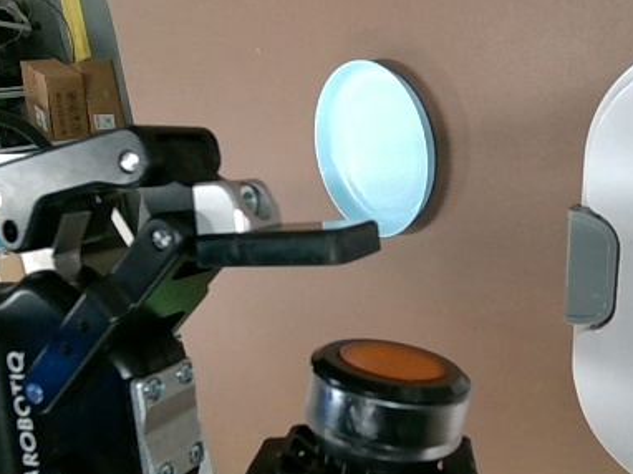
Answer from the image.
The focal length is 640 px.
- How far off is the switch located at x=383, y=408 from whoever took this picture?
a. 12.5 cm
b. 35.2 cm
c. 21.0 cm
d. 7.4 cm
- a. 12.5 cm
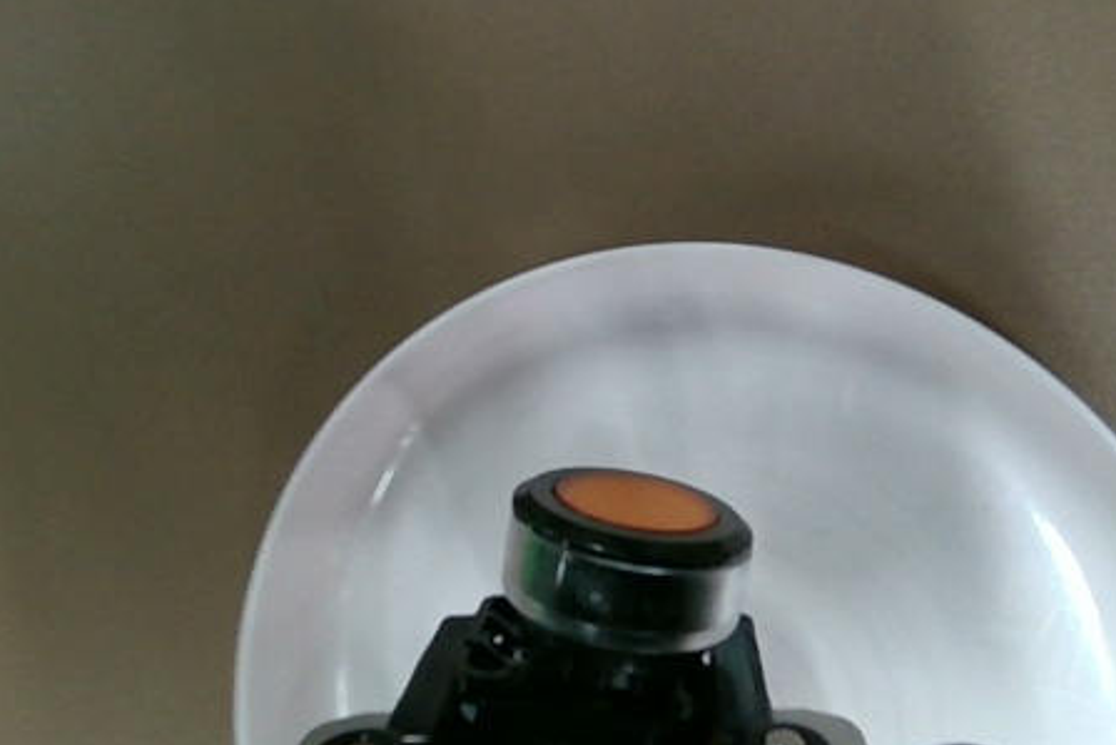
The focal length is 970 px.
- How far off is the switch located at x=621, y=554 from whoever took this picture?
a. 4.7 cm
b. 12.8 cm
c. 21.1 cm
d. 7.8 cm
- b. 12.8 cm
